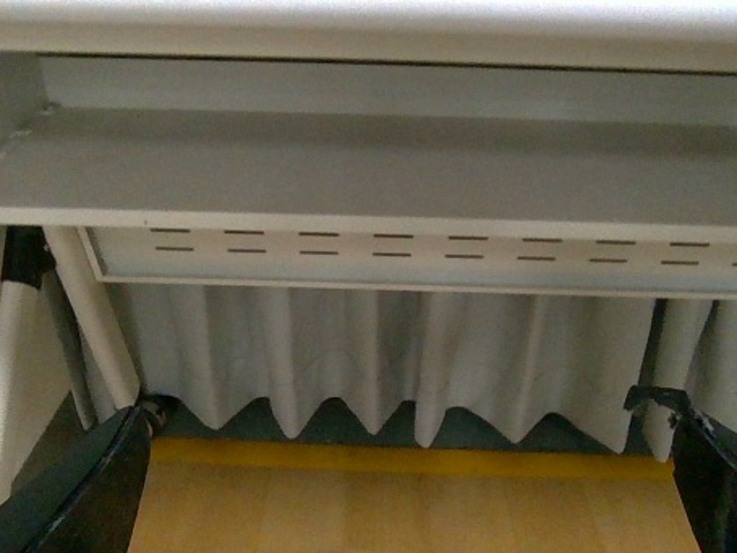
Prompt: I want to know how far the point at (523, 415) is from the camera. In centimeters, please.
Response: The camera is 94.8 centimeters from the point at (523, 415).

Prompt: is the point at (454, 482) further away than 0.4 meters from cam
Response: yes

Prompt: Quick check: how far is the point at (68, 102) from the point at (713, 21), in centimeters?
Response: Approximately 64.6 centimeters.

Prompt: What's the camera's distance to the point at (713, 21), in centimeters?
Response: Approximately 28.7 centimeters.

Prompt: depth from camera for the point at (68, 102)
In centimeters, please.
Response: Roughly 70.5 centimeters.

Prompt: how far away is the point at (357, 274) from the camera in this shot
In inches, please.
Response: 30.0 inches or so.

